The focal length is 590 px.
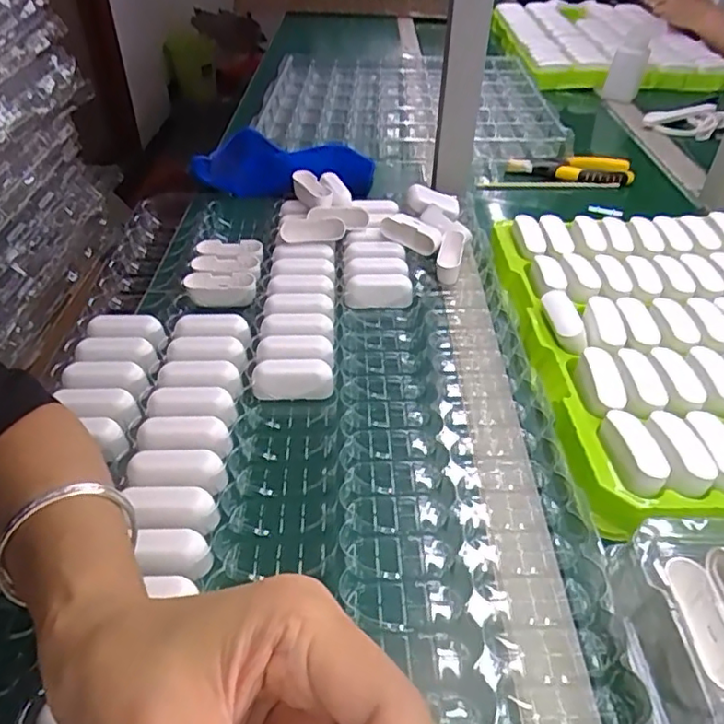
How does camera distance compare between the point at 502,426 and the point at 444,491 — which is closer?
the point at 444,491

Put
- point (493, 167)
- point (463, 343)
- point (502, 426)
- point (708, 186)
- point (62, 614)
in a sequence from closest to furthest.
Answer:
point (62, 614), point (502, 426), point (463, 343), point (708, 186), point (493, 167)

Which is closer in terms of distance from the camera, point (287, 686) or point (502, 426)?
point (287, 686)

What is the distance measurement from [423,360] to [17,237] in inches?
30.97

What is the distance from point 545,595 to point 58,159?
1.10 metres

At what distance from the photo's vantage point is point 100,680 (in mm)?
160

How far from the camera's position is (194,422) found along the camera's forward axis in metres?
0.42

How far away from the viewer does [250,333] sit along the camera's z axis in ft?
1.69

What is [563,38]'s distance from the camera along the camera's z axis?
1.27 m

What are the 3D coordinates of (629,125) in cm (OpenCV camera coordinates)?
(44.5, -39.3, 98.8)

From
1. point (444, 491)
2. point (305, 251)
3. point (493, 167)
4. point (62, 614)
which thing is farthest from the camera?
point (493, 167)

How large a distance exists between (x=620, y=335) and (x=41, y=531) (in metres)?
0.45

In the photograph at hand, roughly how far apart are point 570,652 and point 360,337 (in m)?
0.30

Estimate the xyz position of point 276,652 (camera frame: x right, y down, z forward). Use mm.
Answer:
(-23, 77, 158)

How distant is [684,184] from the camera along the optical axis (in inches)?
30.58

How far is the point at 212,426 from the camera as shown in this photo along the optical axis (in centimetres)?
42.3

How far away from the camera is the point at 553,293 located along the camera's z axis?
535 millimetres

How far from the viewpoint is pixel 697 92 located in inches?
42.15

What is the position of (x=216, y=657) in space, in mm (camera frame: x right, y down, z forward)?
(-39, 79, 159)

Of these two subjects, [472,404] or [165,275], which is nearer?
[472,404]

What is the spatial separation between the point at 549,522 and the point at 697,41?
1.34m

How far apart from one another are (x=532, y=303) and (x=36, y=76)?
894 millimetres

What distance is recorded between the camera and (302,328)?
512mm
